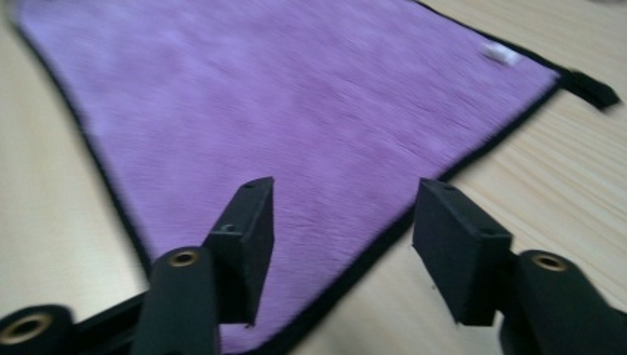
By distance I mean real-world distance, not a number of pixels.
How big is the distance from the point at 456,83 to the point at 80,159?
0.252 metres

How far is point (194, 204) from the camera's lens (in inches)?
6.77

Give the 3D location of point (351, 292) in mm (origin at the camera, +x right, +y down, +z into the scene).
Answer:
(17, 52, 144)

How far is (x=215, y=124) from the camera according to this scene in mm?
207

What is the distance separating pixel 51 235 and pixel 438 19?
31.9 cm

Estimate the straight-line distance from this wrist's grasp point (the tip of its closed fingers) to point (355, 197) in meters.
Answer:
0.064

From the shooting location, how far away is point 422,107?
0.706ft

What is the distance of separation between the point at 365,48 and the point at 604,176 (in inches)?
6.97

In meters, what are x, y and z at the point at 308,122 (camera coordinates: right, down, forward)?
(-0.003, -0.036, 0.208)

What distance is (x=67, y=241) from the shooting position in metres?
0.160

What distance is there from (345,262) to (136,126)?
0.520ft

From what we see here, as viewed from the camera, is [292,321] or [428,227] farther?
[292,321]

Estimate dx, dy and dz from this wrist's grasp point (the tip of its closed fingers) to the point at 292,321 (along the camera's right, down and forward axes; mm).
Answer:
(-18, 55, 25)

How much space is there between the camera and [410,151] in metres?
0.193

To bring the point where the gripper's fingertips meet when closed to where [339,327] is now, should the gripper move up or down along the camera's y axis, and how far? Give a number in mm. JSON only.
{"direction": "down", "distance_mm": 57}

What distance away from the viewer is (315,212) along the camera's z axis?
169 mm

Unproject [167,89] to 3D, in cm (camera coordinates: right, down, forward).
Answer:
(-10.4, -6.3, 22.9)

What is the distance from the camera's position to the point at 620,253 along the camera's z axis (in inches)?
6.05

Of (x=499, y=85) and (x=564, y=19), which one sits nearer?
(x=499, y=85)

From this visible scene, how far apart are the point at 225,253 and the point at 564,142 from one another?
0.713ft

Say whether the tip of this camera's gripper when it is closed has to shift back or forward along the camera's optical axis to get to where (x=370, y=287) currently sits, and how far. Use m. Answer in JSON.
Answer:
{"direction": "forward", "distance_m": 0.033}

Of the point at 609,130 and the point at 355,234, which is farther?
the point at 609,130

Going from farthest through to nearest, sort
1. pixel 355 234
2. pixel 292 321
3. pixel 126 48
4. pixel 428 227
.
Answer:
1. pixel 126 48
2. pixel 355 234
3. pixel 292 321
4. pixel 428 227

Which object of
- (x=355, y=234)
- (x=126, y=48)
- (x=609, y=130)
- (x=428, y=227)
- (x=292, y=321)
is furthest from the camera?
(x=126, y=48)

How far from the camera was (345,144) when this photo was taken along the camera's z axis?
0.197 metres

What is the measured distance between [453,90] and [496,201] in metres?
0.091

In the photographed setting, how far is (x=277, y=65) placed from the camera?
0.800 ft
